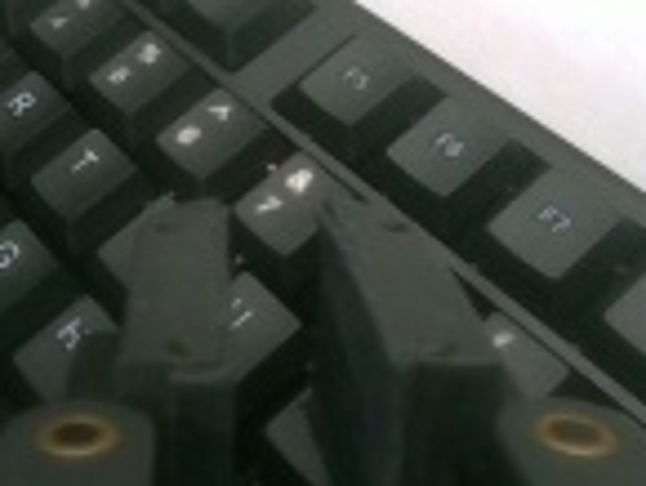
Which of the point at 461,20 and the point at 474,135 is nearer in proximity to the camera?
the point at 474,135

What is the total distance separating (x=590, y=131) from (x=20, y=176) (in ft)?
0.29

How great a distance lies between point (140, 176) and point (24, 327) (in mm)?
26

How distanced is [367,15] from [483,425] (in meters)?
0.08

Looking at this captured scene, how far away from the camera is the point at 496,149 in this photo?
0.11 metres

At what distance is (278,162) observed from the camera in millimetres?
126

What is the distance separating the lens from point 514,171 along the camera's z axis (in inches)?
4.53

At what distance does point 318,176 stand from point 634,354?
0.04 m

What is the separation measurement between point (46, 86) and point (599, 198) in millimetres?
81

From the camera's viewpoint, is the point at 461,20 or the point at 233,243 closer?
the point at 233,243

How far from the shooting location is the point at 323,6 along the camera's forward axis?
0.14 meters

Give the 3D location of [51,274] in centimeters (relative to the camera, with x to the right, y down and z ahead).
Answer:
(-3.4, 0.4, 11.6)

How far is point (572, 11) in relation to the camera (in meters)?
0.17

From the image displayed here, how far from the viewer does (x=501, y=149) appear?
11.4 cm

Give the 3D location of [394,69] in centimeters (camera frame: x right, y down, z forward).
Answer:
(0.9, -2.2, 12.6)

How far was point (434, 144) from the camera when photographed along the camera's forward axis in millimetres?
117

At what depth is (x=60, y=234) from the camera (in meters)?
0.12

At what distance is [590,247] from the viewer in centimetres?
10.4

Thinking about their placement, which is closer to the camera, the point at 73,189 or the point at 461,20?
the point at 73,189

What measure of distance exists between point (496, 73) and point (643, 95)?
2.3 cm

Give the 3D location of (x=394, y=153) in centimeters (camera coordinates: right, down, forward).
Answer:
(0.8, -1.1, 11.7)
